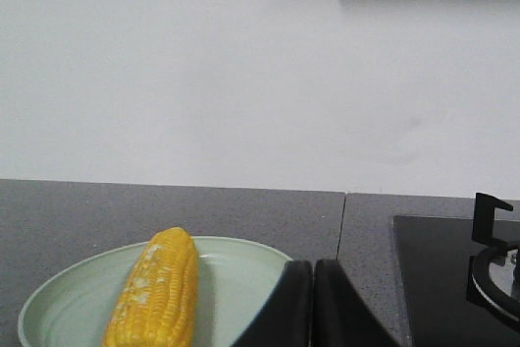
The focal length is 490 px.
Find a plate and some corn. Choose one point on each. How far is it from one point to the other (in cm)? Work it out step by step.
Plate: at (64, 317), depth ≈ 33.0 cm
Corn: at (149, 332), depth ≈ 28.5 cm
Gap in the image plane ≈ 7.3 cm
Depth gap = 33.0 - 28.5 = 4.5 cm
Total distance = √(gap in the image plane² + depth gap²) = √(7.3² + 4.5²) = 8.6 cm
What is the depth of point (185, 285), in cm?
34.4
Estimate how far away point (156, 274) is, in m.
0.34
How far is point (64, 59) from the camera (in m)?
0.67
